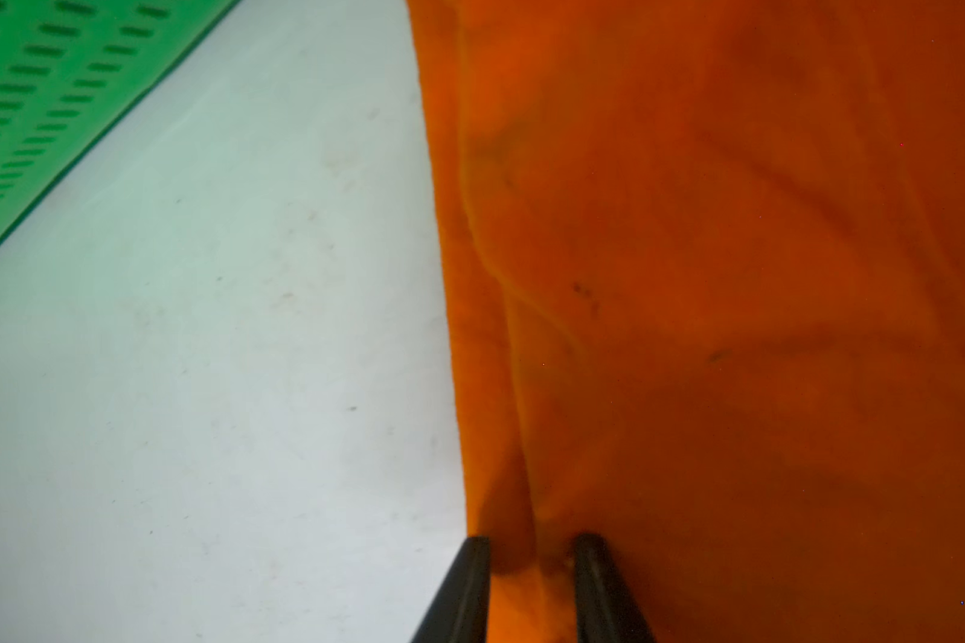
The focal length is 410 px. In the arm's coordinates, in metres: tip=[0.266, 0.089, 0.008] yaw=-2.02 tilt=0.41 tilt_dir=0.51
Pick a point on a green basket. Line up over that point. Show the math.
Green basket: pixel (58, 41)
Spot straight below the gripper: (525, 559)
Offset right in the picture ≈ -0.112 m
Offset up in the picture ≈ 0.109 m
Picture right, in the arm's axes = (cos(yaw), sin(yaw)) = (cos(-2.02), sin(-2.02)) = (-0.434, -0.901)
Picture up, in the arm's axes = (-sin(yaw), cos(yaw)) = (0.901, -0.434)
Move = offset right * picture right + offset up * picture up = -0.112 * (-0.434, -0.901) + 0.109 * (0.901, -0.434) = (0.147, 0.054) m
Goal = tip + move = (0.266, 0.089) + (0.147, 0.054) = (0.413, 0.143) m
Distance to move = sqrt(0.147^2 + 0.054^2) = 0.157 m
Already lined up (within 0.02 m)? 0.157 >= 0.02, so no
